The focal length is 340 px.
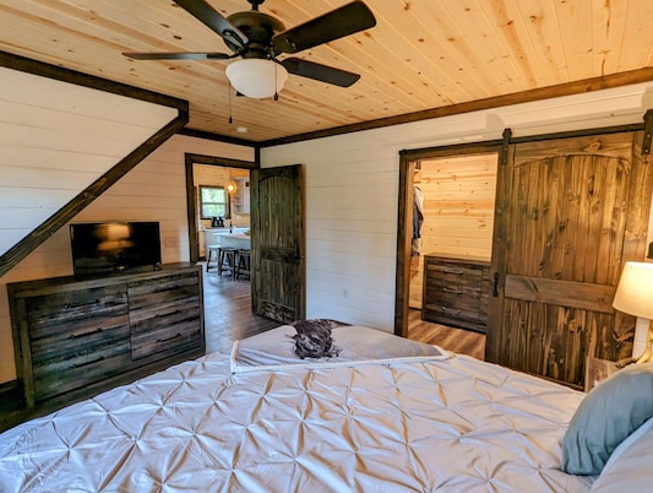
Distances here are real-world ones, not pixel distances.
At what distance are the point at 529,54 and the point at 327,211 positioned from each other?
260 centimetres

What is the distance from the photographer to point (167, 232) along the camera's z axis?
12.8ft

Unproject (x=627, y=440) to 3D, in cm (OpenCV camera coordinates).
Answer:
(91, 59, 107)

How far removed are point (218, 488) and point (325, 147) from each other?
374 centimetres

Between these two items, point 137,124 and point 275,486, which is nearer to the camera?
point 275,486

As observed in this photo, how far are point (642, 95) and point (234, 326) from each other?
4552mm

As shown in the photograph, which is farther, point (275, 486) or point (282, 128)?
point (282, 128)

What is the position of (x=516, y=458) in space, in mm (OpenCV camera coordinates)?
(674, 750, 1246)

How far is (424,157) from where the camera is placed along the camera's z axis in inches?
138

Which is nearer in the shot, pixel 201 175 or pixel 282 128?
pixel 282 128

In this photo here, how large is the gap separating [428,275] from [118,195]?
387cm

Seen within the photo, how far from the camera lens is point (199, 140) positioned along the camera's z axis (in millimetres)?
4182

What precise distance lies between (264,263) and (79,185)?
2722 mm

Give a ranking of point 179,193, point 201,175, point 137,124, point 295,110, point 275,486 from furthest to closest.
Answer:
point 201,175 > point 179,193 > point 295,110 > point 137,124 > point 275,486

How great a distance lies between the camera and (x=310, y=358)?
2026 mm

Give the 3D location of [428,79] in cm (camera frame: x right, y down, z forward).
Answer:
(76, -125, 258)

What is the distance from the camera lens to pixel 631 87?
8.12 feet

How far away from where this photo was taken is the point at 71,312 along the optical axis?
279 cm

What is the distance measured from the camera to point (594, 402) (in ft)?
3.93

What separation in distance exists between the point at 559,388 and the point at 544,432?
46cm

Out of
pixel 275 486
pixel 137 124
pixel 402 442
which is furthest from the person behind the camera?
pixel 137 124

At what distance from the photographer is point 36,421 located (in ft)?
4.69

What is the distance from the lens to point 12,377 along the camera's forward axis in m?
2.94
